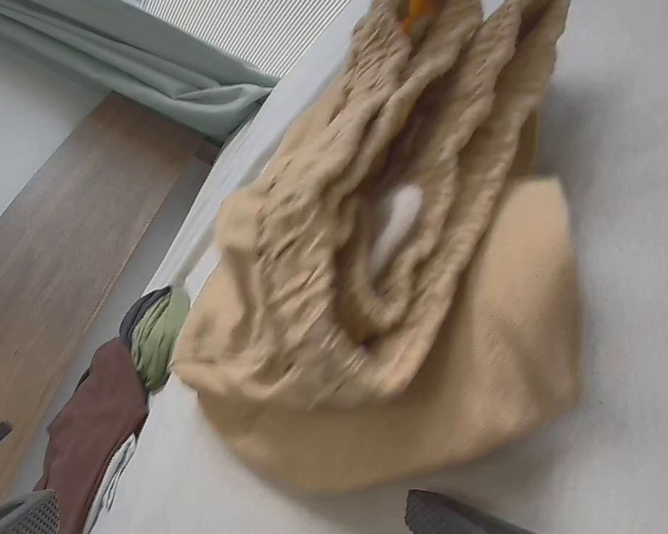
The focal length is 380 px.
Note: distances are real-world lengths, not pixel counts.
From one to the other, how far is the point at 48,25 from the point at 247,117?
74.4 centimetres

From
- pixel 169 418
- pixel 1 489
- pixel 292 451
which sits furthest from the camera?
pixel 1 489

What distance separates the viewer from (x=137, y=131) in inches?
45.26

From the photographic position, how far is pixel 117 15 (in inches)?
36.29

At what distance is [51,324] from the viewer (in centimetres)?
76.6

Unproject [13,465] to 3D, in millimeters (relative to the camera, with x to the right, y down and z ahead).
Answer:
(-718, 458, 585)

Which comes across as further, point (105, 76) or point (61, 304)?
point (105, 76)

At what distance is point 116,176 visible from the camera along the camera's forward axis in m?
1.044

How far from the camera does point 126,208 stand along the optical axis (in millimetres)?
1024

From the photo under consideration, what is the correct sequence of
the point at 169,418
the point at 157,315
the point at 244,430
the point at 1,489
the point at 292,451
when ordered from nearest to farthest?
the point at 292,451, the point at 244,430, the point at 169,418, the point at 157,315, the point at 1,489

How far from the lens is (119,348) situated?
0.466 m

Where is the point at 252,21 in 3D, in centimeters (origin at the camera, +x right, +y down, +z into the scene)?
(-20.8, -74.8, 102.9)

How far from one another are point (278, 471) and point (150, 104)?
1301 millimetres

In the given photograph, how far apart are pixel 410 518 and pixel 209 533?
12.8 centimetres

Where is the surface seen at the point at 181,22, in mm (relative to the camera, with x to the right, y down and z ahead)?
(-434, -792, 1024)

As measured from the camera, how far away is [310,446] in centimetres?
12.4

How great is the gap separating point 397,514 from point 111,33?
1.371 meters

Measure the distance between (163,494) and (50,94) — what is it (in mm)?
1401

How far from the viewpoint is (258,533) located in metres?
0.135

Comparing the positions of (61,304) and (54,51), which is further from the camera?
(54,51)

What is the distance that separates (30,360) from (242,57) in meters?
1.099

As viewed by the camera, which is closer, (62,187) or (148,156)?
(62,187)

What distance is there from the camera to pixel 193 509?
0.183 metres
